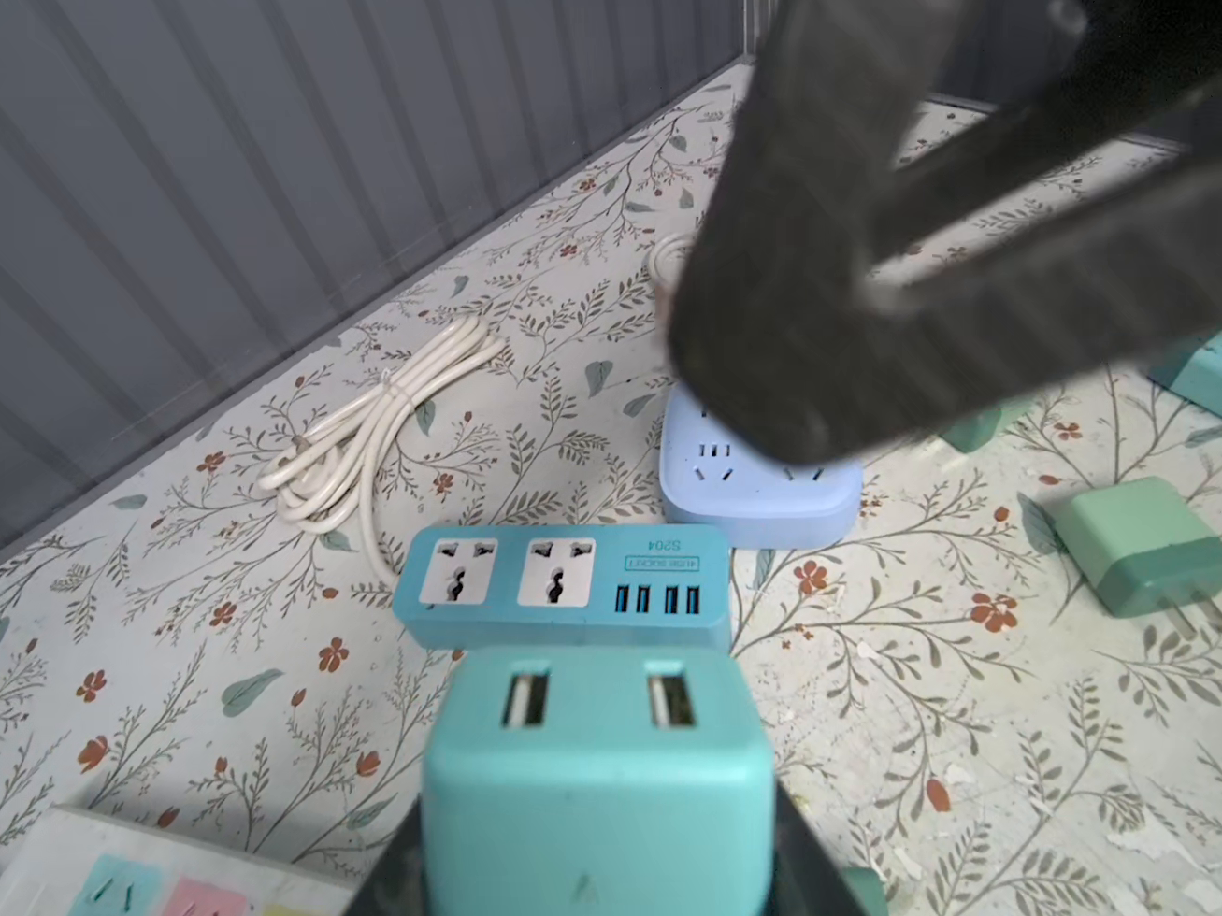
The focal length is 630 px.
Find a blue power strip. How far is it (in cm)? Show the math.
Pixel: (493, 586)
Endpoints: (397, 586), (728, 587)
Apparent size = √((728 − 397)² + (587 − 586)²) = 331 px
Physical size ≈ 15.7 cm
Depth = focal length × physical size ÷ apparent size = 630 × 15.7 ÷ 331 = 29.9 cm
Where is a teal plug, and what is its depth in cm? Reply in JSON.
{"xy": [1153, 559], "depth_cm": 24.8}
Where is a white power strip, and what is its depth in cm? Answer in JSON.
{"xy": [124, 913], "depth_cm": 24.2}
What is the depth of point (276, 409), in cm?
46.0
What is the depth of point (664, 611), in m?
0.27
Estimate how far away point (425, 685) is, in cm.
30.6
